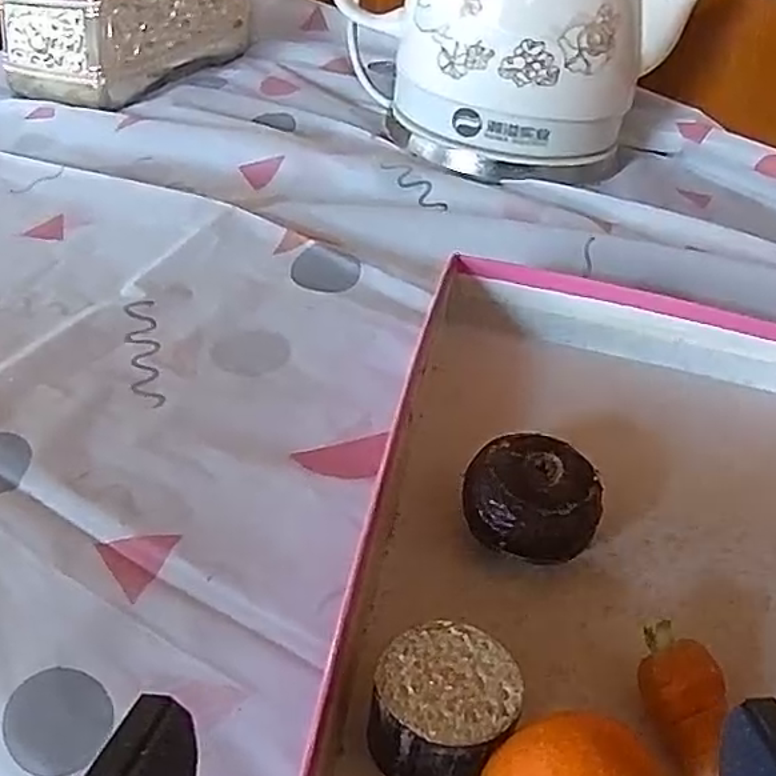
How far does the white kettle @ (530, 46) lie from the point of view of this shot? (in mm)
405 mm
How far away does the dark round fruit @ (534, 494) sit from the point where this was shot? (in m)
0.237 m
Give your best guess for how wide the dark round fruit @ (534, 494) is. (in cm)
4.2 cm
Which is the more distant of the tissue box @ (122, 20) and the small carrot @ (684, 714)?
the tissue box
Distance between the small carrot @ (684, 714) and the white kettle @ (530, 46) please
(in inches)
14.3 in
